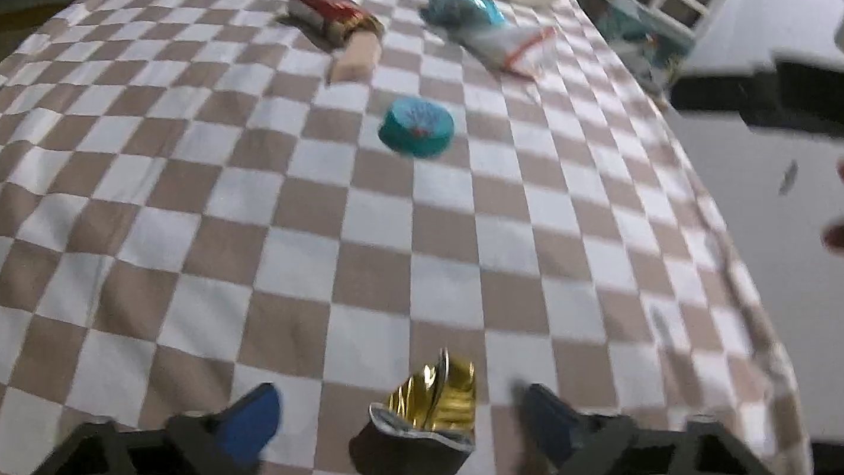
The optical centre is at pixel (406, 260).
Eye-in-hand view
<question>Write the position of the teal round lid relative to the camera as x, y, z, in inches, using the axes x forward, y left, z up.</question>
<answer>(11.0, -0.4, 4.2)</answer>
